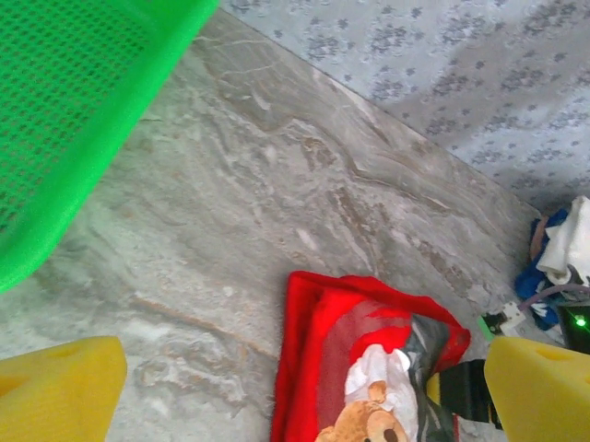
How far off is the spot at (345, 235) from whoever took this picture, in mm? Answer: 460mm
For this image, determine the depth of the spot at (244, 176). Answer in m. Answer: 0.408m
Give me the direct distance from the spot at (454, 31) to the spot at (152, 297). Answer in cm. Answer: 44.8cm
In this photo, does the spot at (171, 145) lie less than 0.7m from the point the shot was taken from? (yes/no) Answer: yes
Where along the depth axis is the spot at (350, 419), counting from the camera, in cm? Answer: 36.1cm
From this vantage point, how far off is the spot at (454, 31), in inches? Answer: 16.9in
